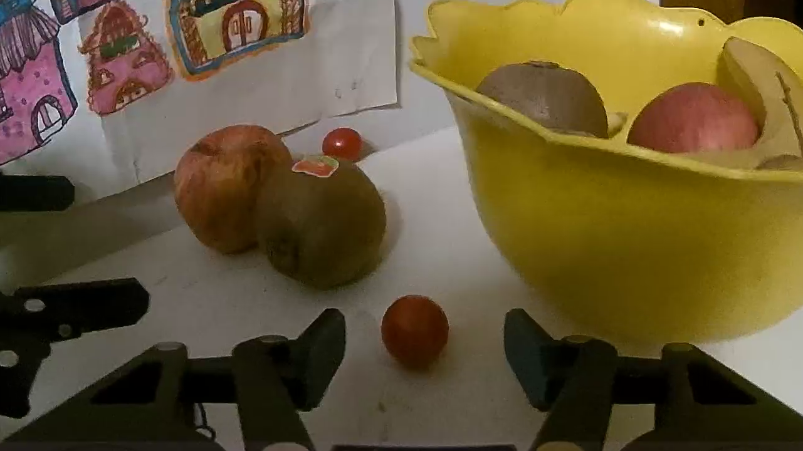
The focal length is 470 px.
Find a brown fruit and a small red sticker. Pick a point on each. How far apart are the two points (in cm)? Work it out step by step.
Brown fruit: pixel (551, 96), depth ~ 16.3 cm
Small red sticker: pixel (322, 166), depth ~ 20.2 cm
Gap across the image ~ 9.3 cm
Depth gap = 20.2 - 16.3 = 3.9 cm
Total distance = sqrt(gap across the image**2 + depth gap**2) = sqrt(9.3**2 + 3.9**2) = 10.1 cm
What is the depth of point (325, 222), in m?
0.188
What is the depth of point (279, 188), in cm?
19.7
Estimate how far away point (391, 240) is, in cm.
23.6
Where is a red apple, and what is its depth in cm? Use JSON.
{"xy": [221, 175], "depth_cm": 20.6}
